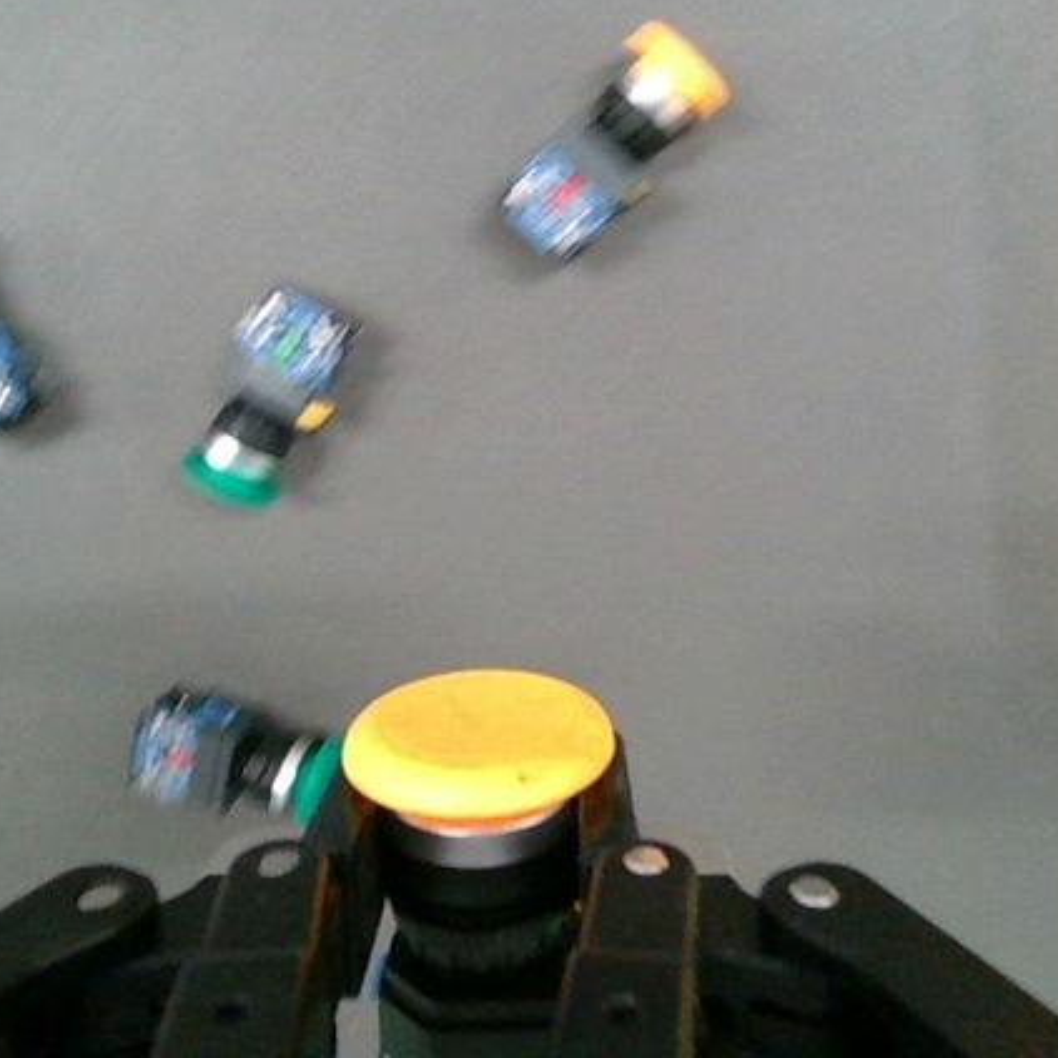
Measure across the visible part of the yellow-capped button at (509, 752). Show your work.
Actual span ≈ 4.1 cm
Opposite edges: (342, 752), (615, 752)
Span in pixels = 615 − 342 = 273 px
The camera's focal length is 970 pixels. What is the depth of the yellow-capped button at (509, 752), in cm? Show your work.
Depth = focal length × actual span / span in pixels = 970 × 4.1 / 273 = 14.6 cm
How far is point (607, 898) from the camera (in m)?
0.110
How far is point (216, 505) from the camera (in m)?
0.389
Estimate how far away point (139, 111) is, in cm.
36.0
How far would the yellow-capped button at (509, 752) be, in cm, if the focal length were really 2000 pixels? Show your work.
Depth = focal length × actual span / span in pixels = 2000 × 4.1 / 273 = 30.0 cm
